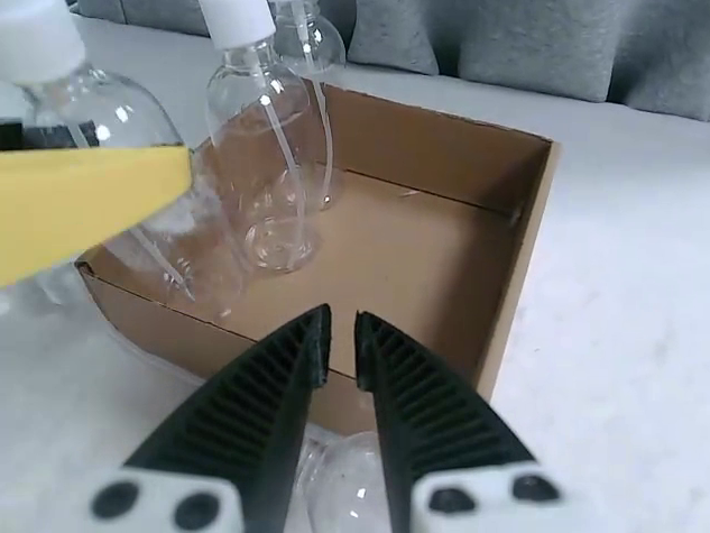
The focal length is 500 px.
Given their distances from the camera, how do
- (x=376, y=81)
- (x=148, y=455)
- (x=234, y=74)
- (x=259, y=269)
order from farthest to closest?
(x=376, y=81) > (x=259, y=269) > (x=234, y=74) > (x=148, y=455)

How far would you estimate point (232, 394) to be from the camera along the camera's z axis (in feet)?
0.335

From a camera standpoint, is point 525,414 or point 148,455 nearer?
point 148,455

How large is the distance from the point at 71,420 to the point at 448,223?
0.679 ft

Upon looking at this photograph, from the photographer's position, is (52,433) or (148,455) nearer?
(148,455)

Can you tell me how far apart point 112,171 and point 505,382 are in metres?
0.182

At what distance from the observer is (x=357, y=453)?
19.4cm

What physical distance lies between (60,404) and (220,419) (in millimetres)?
163

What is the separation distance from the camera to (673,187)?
1.058 ft

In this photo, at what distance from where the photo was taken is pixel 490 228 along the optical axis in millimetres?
286

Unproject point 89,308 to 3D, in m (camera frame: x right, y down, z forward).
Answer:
(-0.134, 0.021, 0.259)

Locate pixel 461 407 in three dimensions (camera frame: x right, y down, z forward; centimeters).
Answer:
(2.1, 2.8, 9.8)

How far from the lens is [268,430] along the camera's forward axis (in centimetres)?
9.4

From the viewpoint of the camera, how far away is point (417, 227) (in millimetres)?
287

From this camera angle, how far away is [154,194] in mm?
132

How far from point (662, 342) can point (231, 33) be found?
23.7 cm

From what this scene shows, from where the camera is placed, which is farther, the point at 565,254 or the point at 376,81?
the point at 376,81

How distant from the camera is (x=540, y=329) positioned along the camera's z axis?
0.808 ft

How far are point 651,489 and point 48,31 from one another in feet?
0.818

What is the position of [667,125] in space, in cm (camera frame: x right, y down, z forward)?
(22.0, -9.9, 35.1)

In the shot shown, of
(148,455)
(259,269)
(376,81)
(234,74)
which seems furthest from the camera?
(376,81)

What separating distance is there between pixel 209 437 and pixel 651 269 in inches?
10.58

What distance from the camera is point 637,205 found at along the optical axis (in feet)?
1.026
